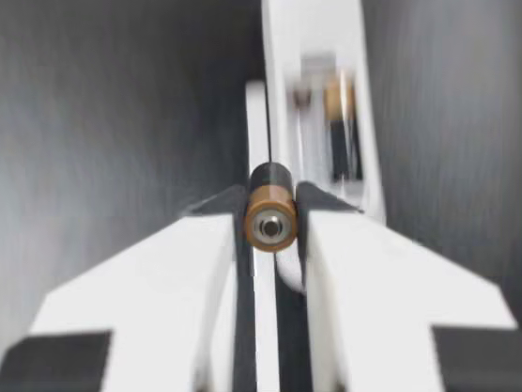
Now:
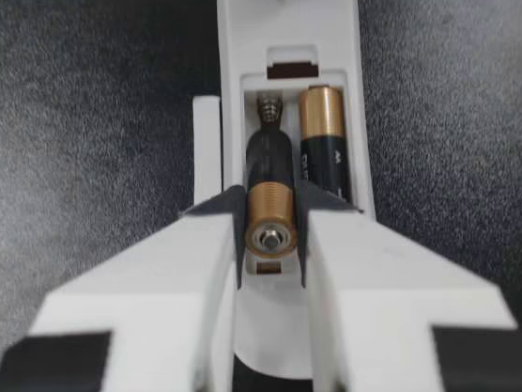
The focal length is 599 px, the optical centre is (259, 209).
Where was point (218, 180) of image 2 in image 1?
[266, 148]
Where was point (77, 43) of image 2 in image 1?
[162, 58]
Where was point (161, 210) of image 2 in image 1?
[226, 169]
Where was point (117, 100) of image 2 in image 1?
[193, 96]
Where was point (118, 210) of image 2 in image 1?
[196, 170]
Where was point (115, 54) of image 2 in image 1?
[190, 64]
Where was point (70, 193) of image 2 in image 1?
[162, 160]
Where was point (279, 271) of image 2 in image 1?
hidden
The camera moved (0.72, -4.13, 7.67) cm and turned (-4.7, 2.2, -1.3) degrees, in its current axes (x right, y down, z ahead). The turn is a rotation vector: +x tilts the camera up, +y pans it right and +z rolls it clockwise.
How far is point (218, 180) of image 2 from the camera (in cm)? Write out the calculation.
Match in image 1: (266, 148)
Lens distortion: small
Without the rotation = (266, 148) rotated by (4.7, -2.2, 1.3) degrees = (245, 98)
Parallax in y = 98 - 180 = -82 px
Pixels from centre = 98 - 209 = -111 px
Depth = (focal length * move down - pixels from centre * move ahead) / parallax = (599 * (-4.13) - (-111) * 7.67) / (-82) = (-2473.87 - (-851.37)) / (-82) = -1622.5 / (-82) = 19.8 cm
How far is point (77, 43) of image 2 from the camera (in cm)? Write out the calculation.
Match in image 1: (162, 58)
Lens distortion: small
Without the rotation = (162, 58) rotated by (4.7, -2.2, 1.3) degrees = (140, 1)
Parallax in x = 140 - 77 = 63 px
Pixels from centre = 140 - 259 = -119 px
Depth = (focal length * move right - pixels from centre * move ahead) / parallax = (599 * 0.72 - (-119) * 7.67) / 63 = (431.28 - (-912.73)) / 63 = 1344.01 / 63 = 21.3 cm
